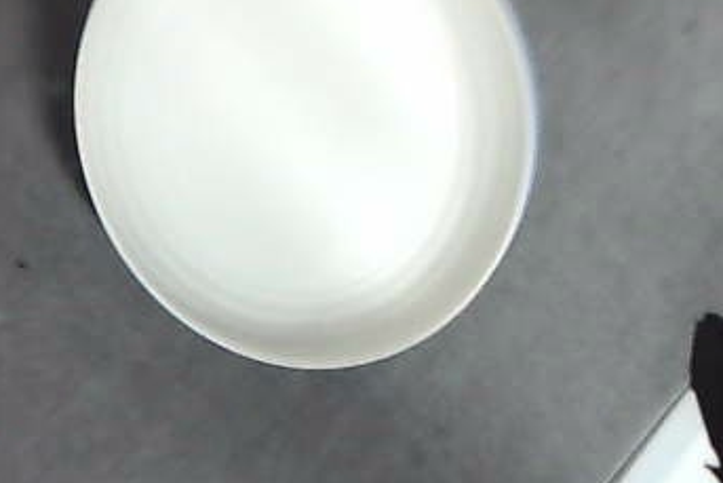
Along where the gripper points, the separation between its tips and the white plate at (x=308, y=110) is 278 millimetres.
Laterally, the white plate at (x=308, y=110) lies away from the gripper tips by 16 millimetres to the left.
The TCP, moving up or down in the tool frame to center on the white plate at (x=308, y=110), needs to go 69 millimetres down.
